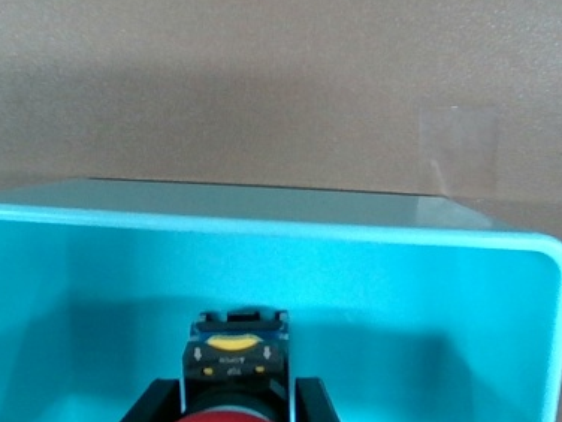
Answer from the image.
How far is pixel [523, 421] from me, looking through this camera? 12.9 cm.
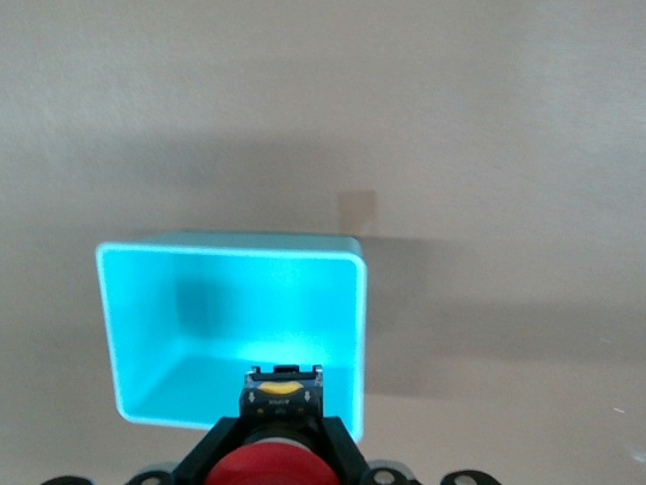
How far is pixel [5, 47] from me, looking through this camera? 29.8 cm.
